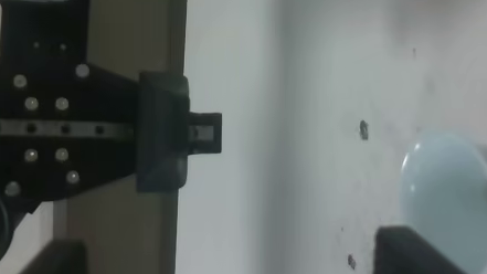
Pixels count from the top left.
Is the back teacup still farther away than 50mm along the line the tool tip is pointing? Yes or no? -> yes
How far does the back teacup sit to either side of the jaws, in millimetres? Digits only. Positive means right. -> 100
